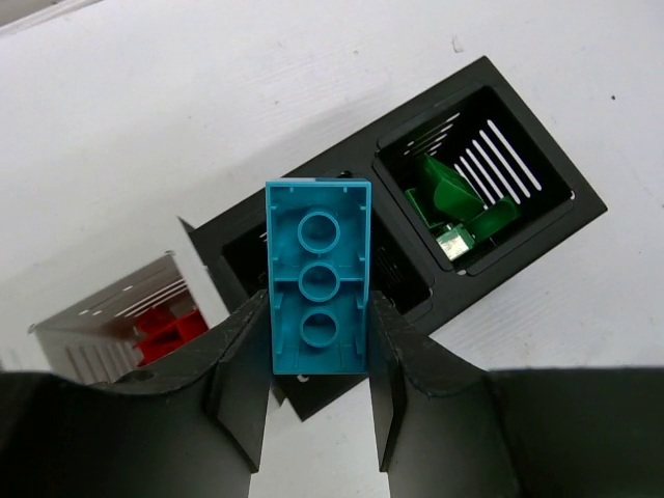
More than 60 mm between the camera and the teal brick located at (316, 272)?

yes

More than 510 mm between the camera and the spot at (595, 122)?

no

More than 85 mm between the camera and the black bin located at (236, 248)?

yes

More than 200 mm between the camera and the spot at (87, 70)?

yes

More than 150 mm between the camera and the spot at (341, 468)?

yes

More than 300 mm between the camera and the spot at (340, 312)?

no

